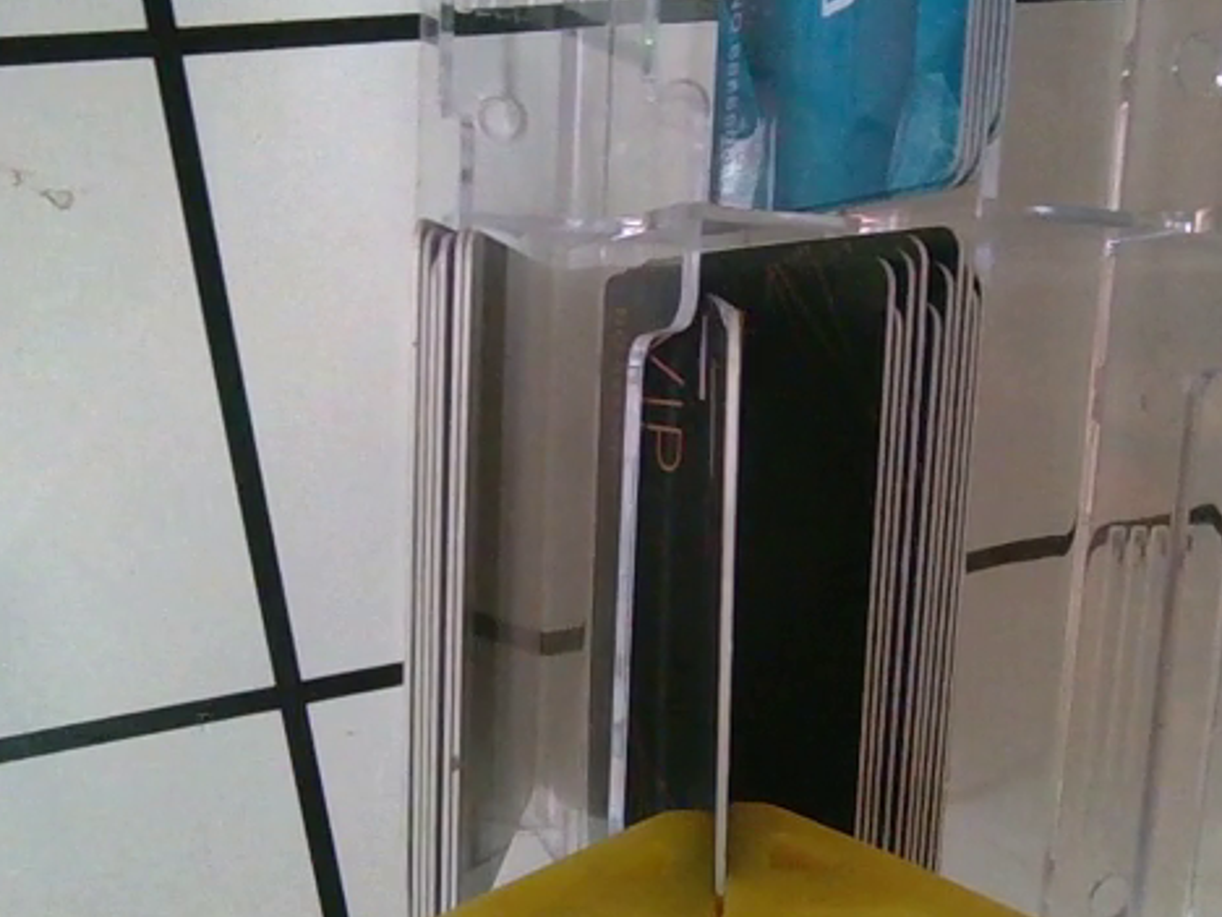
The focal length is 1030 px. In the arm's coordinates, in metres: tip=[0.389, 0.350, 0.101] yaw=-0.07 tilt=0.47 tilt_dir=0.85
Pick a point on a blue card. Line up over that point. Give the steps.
Blue card: pixel (862, 3)
Where the gripper would land: (562, 643)
Error right in the picture ≈ 0.025 m
Error up in the picture ≈ 0.085 m
Picture right, in the arm's axes = (cos(yaw), sin(yaw)) = (cos(-0.07), sin(-0.07)) = (0.998, -0.070)
Picture up, in the arm's axes = (-sin(yaw), cos(yaw)) = (0.070, 0.998)
Move = error right · picture right + error up · picture up = 0.025 · (0.998, -0.070) + 0.085 · (0.070, 0.998) = (0.031, 0.083) m
Goal = tip + move = (0.389, 0.350) + (0.031, 0.083) = (0.420, 0.433) m
Distance to move = √(0.031² + 0.083²) = 0.089 m
Lined up before moving (within 0.02 m)? 0.089 ≥ 0.02, so no
